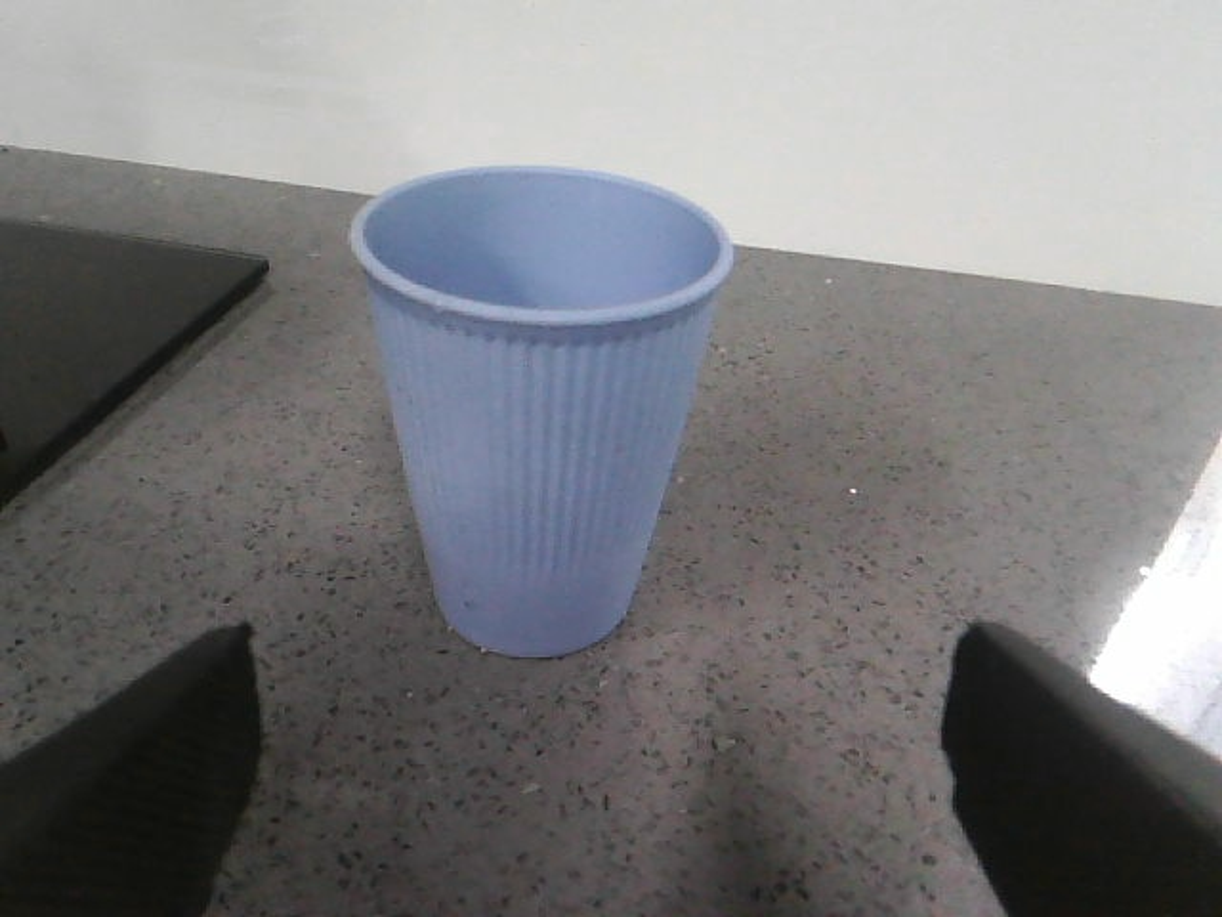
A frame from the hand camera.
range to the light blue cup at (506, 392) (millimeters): 182
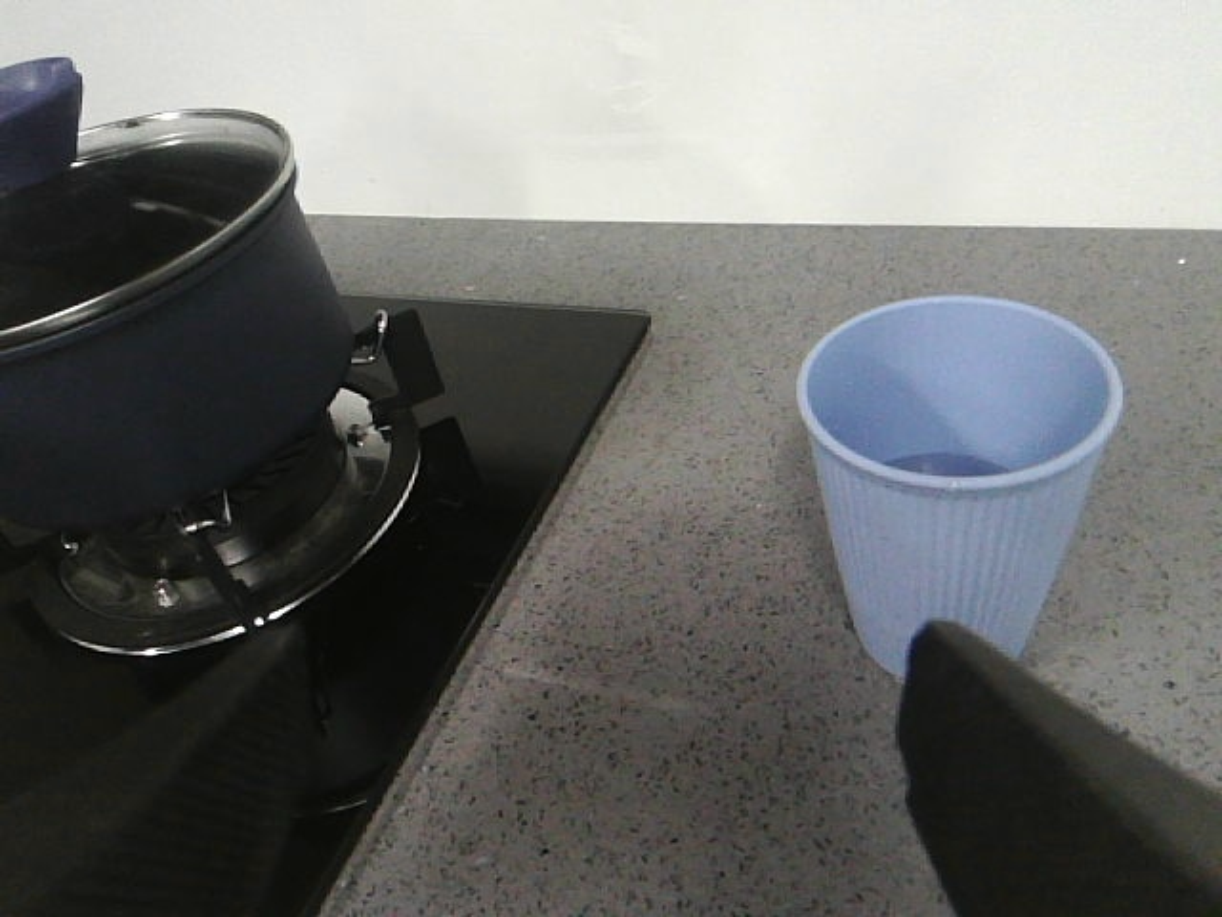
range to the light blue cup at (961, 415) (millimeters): 301
